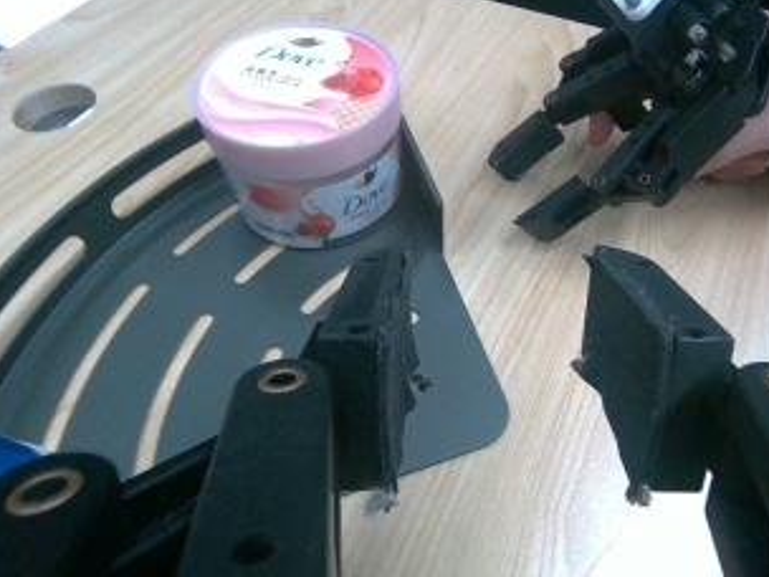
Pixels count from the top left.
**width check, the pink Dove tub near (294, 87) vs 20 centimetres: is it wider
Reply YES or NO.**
NO

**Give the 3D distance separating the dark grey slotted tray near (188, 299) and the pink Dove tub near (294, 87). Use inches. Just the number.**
4.5

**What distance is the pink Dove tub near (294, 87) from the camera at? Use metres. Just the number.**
0.253

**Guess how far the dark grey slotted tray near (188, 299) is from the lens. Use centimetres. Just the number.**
26.9

